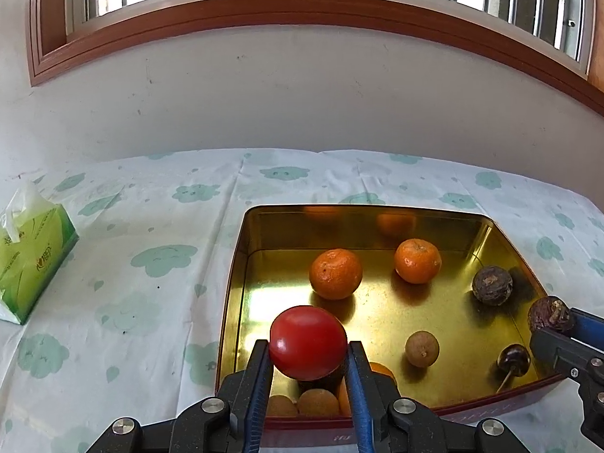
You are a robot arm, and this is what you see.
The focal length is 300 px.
Operator: Planning a pinch grasp on the red tomato at (306, 337): how wide is it? Give it in inches. Roughly is fine. Reply in plain English.
Robot: About 1 inch.
Operator: What's the camera depth reading for the dark wrinkled fruit at (493, 282)? Give it in inches. Roughly is fine. Reply in plain English.
Robot: Roughly 9 inches.
Operator: checking depth order, the red tomato at (306, 337) or the gold tray at (279, 241) nearer the camera? Reply in plain English.
Robot: That's the red tomato.
